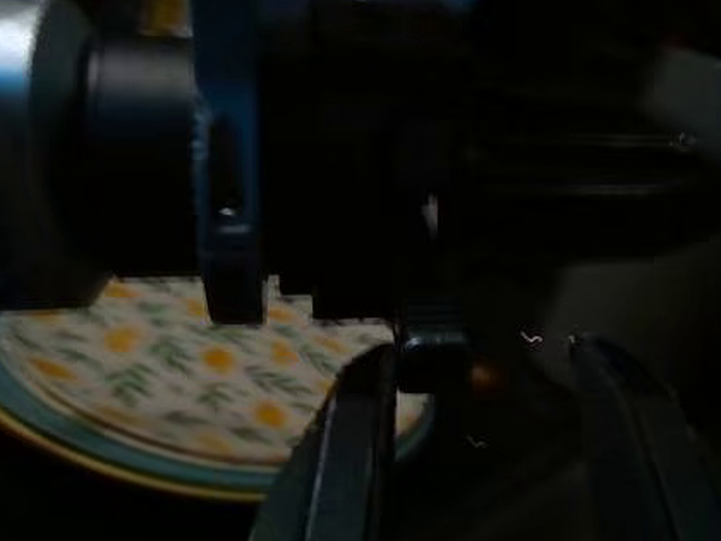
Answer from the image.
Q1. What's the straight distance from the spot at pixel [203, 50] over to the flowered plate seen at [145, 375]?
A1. Somewhere around 20.7 cm.

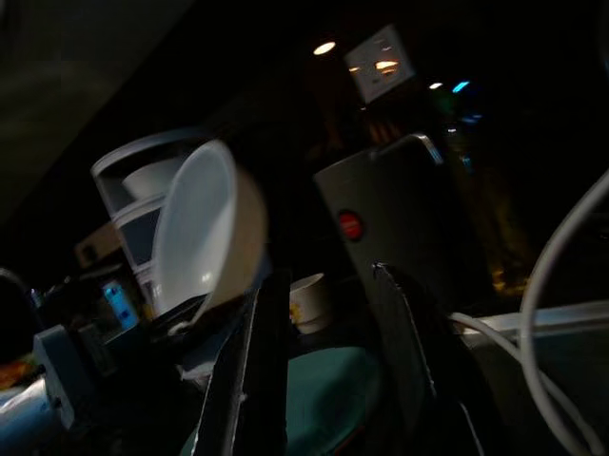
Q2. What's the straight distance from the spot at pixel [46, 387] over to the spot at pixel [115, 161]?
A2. Somewhere around 45.8 cm.

